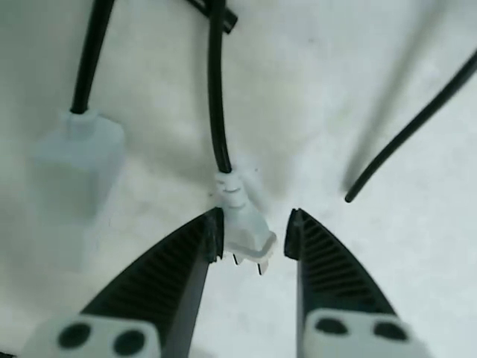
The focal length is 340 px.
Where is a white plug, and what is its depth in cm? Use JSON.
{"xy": [249, 239], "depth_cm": 13.1}
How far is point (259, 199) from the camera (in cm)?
13.4
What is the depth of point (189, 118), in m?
0.113
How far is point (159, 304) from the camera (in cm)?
8.5
